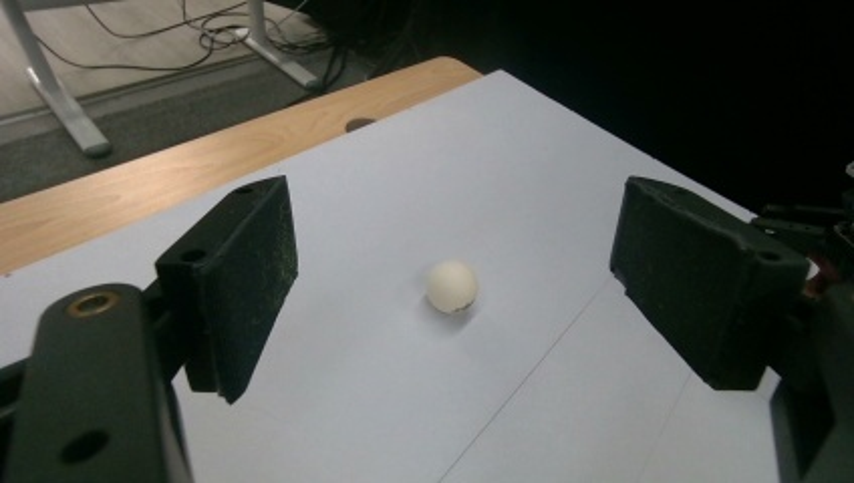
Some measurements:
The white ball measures 3.8 cm across.
